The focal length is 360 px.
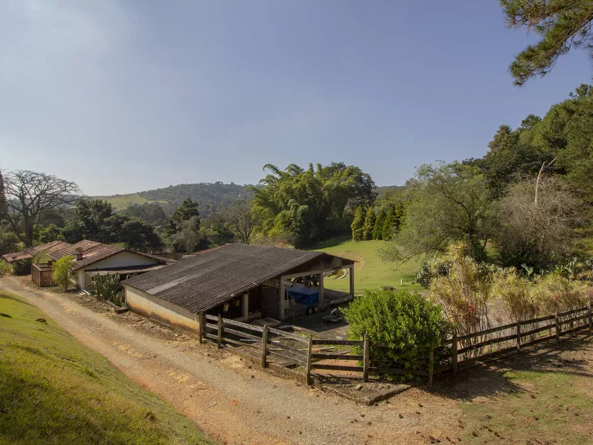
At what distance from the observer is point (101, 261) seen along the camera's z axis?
27.2 metres

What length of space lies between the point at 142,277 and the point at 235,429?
1543cm

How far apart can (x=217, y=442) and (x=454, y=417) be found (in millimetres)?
4854

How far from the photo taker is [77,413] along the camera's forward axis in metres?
5.19

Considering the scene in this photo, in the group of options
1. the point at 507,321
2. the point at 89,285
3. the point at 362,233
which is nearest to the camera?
the point at 507,321

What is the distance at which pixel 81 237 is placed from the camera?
165 ft

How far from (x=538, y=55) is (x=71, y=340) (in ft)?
52.8

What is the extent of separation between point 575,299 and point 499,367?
276 inches

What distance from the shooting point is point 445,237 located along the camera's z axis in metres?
27.0

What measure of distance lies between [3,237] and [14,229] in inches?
267

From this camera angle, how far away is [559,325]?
12494 mm

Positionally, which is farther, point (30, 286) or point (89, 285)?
point (30, 286)

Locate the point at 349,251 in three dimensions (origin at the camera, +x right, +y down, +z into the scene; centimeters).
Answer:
(662, 355, 4376)

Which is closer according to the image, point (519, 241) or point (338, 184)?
point (519, 241)

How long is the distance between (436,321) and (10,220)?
5923cm

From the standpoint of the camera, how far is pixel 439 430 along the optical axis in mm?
6907

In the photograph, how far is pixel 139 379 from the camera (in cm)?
1040

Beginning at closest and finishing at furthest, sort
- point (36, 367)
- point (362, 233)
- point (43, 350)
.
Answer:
point (36, 367) < point (43, 350) < point (362, 233)

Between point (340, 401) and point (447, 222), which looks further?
point (447, 222)

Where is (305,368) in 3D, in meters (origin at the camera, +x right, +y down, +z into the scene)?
(0.27, 4.12, 10.01)

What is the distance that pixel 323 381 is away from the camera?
9.53 meters

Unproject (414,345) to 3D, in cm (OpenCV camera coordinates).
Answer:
(298, 311, 888)

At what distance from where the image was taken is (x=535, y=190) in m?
28.8
